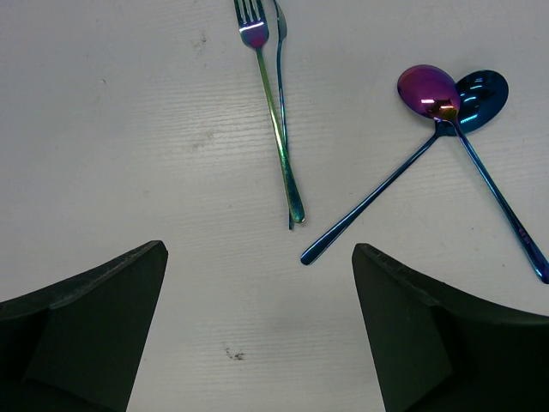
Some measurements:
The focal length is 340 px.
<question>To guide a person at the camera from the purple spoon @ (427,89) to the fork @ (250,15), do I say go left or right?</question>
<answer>left</answer>
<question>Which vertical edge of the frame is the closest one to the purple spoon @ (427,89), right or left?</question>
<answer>right</answer>
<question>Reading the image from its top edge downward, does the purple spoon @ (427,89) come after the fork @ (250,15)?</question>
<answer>yes</answer>
